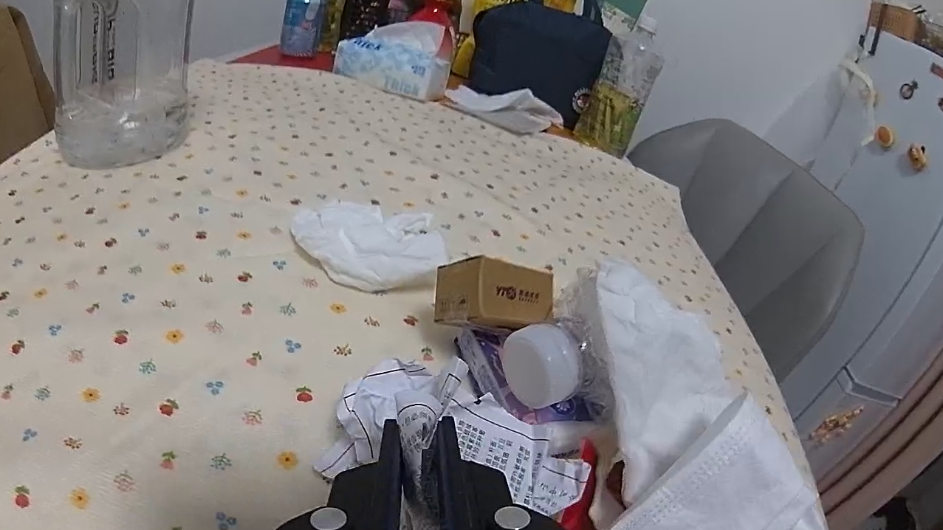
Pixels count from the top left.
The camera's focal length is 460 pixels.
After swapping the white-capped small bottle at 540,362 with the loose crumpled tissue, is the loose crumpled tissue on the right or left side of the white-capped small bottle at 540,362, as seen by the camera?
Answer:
Right.
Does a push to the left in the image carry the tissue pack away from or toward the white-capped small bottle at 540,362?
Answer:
Away from.
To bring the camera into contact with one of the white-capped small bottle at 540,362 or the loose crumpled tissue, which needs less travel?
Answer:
The white-capped small bottle.
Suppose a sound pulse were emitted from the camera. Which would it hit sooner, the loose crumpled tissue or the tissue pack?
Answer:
The loose crumpled tissue.
